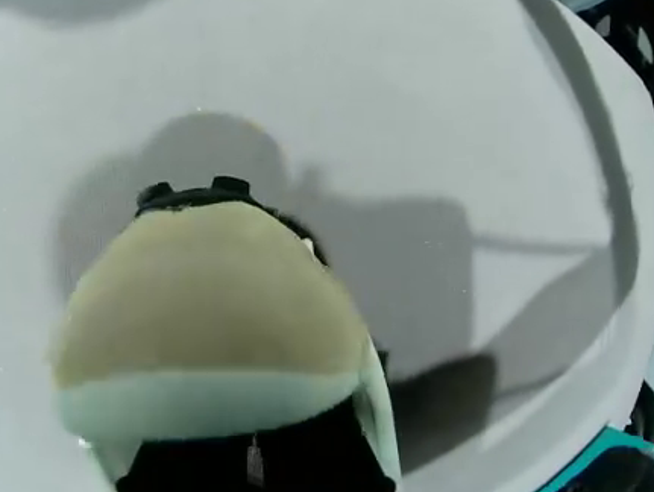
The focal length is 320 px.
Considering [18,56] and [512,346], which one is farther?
[512,346]

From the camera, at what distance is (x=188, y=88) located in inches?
5.25

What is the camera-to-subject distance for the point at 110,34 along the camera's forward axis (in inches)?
4.61

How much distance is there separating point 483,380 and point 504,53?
242mm

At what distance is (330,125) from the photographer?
0.507ft

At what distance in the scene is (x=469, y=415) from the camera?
0.640 ft

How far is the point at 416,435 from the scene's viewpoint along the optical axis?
18.2 centimetres

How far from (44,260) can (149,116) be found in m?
0.093

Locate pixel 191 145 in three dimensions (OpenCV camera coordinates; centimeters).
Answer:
(-6.2, -4.7, 13.6)

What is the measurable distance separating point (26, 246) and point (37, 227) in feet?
0.043

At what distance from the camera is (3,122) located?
0.100 metres

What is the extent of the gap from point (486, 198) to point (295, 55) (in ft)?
0.467

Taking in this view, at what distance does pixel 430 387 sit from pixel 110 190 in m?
0.211

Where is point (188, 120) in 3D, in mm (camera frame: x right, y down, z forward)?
(-64, -60, 135)

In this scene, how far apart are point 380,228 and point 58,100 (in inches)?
7.33

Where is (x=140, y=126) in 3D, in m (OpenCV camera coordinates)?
(-0.088, -0.057, 0.128)

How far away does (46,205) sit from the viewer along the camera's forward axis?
0.114 metres

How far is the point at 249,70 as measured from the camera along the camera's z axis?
142 mm

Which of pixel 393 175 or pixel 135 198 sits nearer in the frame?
pixel 135 198

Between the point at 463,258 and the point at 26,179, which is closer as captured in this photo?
the point at 26,179

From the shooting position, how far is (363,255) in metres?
0.162
